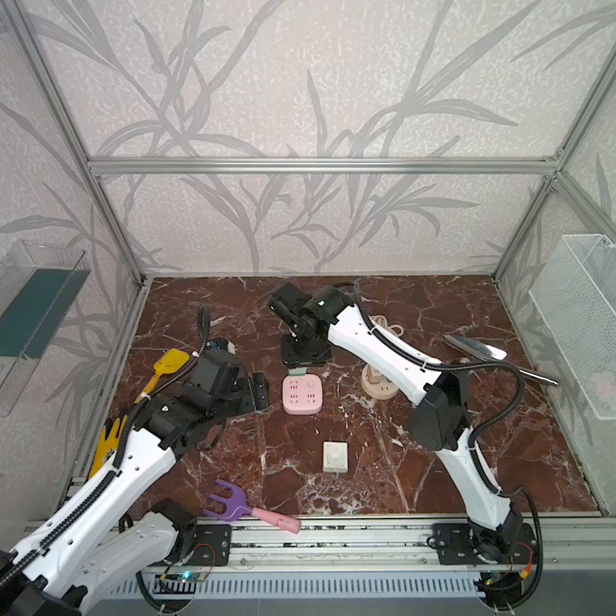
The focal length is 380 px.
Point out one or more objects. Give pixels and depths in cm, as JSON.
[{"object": "aluminium frame", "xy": [566, 542], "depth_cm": 76.9}, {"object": "purple pink garden fork", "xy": [236, 508], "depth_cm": 78.0}, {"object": "aluminium base rail", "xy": [568, 546], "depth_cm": 76.7}, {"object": "white USB charger plug", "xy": [334, 455], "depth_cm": 84.4}]
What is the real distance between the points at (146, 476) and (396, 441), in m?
0.601
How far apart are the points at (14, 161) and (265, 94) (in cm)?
53.7
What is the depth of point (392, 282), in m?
1.233
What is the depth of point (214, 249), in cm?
120.9
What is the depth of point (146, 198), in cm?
105.8
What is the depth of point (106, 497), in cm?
44.2
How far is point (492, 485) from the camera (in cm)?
61.7
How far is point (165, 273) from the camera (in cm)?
127.9
